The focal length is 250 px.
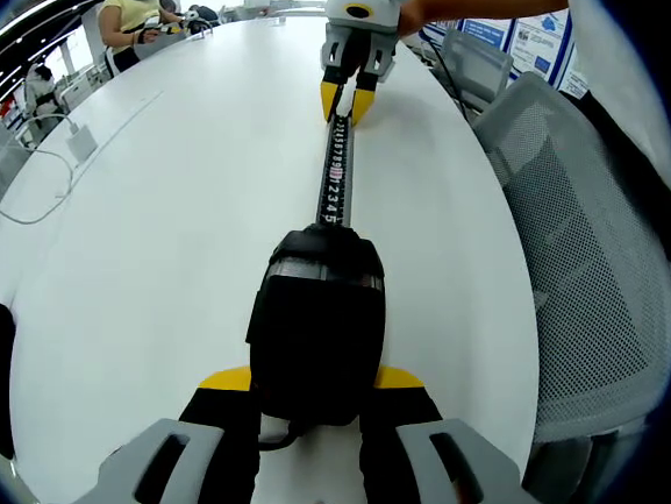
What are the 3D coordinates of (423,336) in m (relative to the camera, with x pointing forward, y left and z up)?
(0.160, -0.064, -0.060)

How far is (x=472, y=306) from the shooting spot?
6.89 inches

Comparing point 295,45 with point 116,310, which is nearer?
point 116,310

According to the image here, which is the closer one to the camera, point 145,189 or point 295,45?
point 145,189

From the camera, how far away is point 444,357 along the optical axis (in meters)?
0.154

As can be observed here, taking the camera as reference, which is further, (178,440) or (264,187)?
(264,187)

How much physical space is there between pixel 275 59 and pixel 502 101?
0.478 meters

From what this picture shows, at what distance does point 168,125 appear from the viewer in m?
0.267

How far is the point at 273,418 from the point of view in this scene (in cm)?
11.9

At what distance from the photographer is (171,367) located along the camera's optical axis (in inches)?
5.03

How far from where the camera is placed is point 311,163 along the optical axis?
232mm

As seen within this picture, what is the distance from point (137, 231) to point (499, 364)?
1.113 feet

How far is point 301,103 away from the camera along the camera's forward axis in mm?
301

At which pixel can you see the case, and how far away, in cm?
(316,321), 6.7 cm

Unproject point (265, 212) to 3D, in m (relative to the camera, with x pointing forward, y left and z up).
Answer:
(0.197, 0.058, 0.033)

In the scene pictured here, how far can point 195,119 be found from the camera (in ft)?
0.895

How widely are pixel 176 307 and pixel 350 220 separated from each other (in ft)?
0.502

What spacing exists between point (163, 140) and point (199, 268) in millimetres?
222
